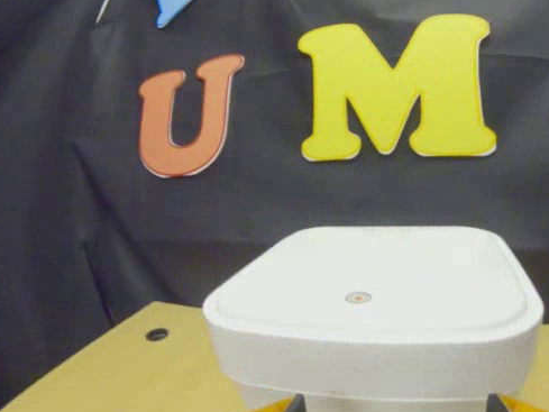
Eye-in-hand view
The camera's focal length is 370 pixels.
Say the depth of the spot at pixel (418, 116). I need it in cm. Roughly 55.3 centimetres from the viewpoint.
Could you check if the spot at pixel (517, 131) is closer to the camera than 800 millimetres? Yep
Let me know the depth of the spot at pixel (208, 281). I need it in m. Maybe 0.801 metres.
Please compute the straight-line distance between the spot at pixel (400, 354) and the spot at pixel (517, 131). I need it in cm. Roughly 51.0 centimetres in a straight line.
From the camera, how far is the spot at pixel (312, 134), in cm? The camera is 64.9 centimetres from the spot at pixel (312, 134).
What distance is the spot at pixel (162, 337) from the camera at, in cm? Looks like 70.3 centimetres.
